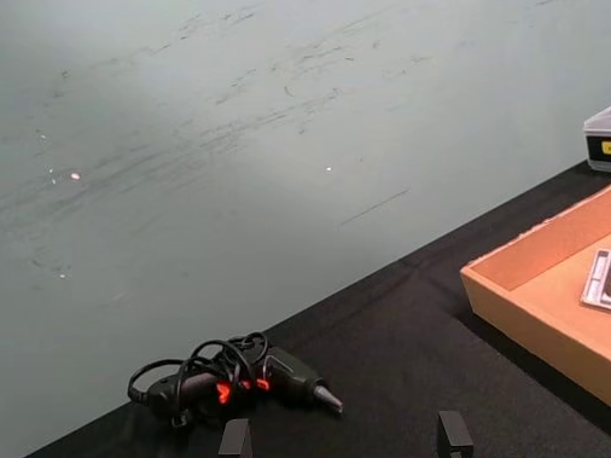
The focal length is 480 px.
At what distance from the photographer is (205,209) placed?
2.265ft

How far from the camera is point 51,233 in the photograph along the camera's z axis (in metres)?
0.646

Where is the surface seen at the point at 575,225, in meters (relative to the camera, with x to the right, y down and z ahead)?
(0.213, -0.003, 0.366)

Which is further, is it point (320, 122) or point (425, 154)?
point (425, 154)

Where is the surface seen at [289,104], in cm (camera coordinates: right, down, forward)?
(-2.3, -17.6, 68.2)

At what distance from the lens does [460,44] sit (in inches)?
28.49

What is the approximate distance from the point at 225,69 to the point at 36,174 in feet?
0.913

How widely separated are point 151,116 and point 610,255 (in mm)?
550

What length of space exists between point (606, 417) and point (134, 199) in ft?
1.945

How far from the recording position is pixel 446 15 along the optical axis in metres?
0.705

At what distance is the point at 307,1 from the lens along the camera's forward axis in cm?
65.1

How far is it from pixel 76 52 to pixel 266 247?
35.5 cm

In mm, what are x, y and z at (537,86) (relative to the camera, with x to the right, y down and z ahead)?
(388, -238, 781)

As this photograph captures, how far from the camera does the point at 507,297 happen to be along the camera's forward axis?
0.982 ft

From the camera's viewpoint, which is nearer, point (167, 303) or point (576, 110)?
point (167, 303)

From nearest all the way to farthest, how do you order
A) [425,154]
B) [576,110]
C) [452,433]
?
1. [452,433]
2. [425,154]
3. [576,110]

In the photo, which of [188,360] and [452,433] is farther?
[188,360]

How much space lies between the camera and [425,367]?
0.328m

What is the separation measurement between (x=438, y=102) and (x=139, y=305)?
0.549 m

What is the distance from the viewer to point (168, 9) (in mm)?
611

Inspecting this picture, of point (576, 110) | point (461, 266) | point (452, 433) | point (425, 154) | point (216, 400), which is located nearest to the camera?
point (452, 433)

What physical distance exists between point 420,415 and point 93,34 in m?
0.574

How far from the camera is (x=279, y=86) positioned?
0.672m
